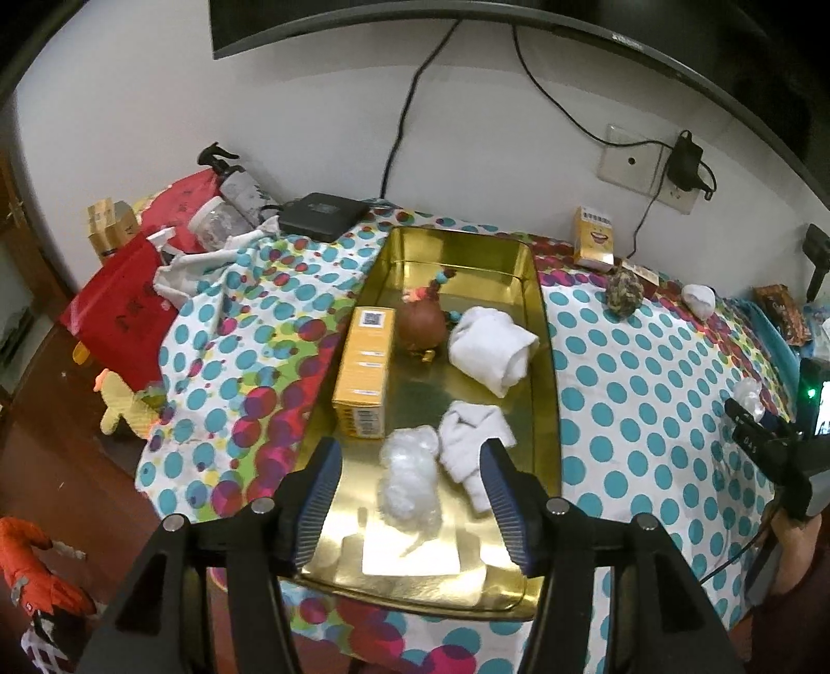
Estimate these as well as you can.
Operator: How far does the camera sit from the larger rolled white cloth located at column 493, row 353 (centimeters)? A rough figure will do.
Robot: That's 22cm.
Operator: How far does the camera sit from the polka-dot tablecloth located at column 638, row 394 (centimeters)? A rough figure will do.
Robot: That's 25cm.
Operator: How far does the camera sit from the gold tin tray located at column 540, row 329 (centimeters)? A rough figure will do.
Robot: That's 24cm.
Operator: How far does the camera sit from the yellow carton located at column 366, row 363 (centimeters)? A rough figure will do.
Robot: That's 21cm.
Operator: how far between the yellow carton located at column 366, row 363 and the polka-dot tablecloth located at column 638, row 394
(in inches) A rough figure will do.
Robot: Roughly 10in in a straight line.
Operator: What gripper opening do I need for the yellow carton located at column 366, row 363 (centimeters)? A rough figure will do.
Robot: 3cm wide.
